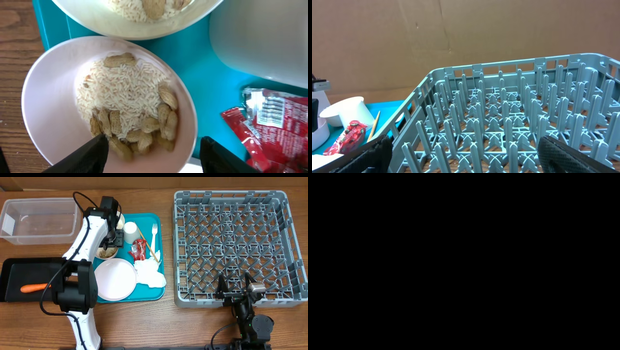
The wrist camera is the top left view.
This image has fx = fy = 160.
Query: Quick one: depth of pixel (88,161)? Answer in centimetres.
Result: 6.9 cm
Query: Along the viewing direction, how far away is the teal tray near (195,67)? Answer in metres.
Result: 0.133 m
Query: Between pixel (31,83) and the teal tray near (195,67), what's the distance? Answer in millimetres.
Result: 120 mm
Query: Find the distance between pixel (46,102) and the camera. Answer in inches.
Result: 4.7 in
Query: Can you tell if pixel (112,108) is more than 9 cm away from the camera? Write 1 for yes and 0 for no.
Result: 1
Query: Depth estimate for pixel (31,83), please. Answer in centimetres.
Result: 10.1 cm
